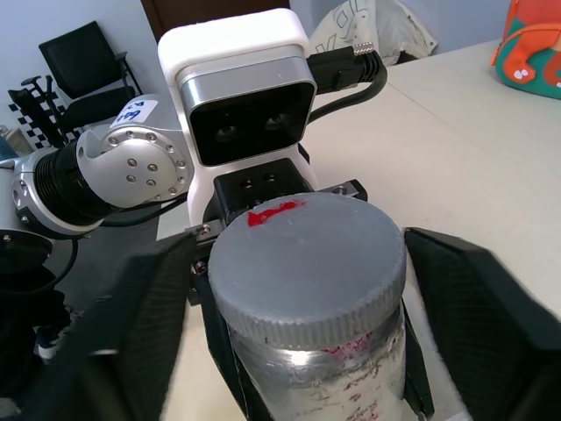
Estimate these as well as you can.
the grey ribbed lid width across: 1.8 in
